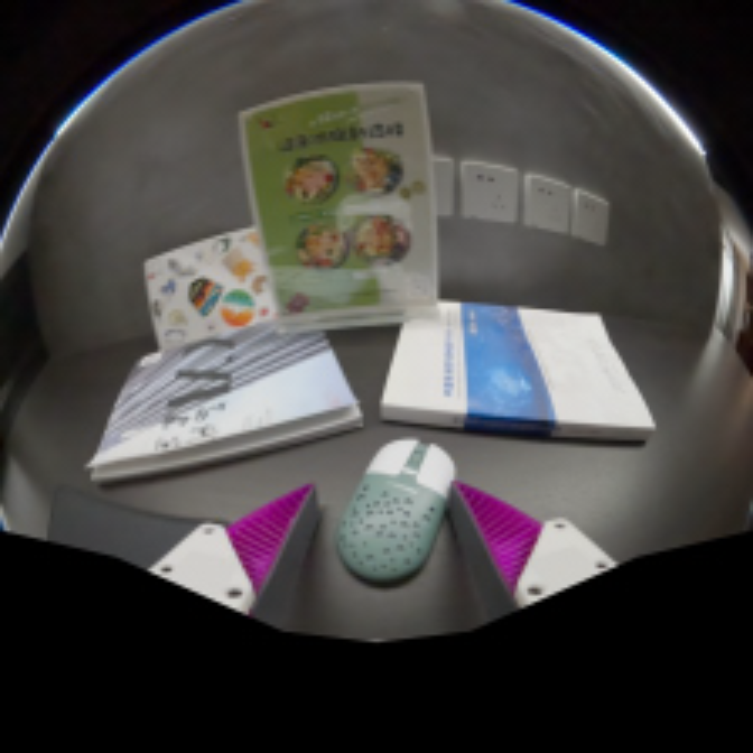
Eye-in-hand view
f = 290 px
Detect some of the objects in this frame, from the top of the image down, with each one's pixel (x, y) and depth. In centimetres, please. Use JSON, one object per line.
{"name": "white wall socket", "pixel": [442, 166], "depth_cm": 31.7}
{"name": "white wall socket", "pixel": [489, 189], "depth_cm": 33.5}
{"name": "white wall socket", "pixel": [546, 200], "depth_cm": 33.5}
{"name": "white wall socket", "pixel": [589, 220], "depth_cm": 34.4}
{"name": "white sticker-patterned card", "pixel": [220, 284], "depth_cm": 37.1}
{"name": "white and blue book", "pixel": [465, 364], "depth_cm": 28.7}
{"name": "gray striped book", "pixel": [260, 388], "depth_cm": 28.4}
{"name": "green and white computer mouse", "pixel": [391, 522], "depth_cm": 14.0}

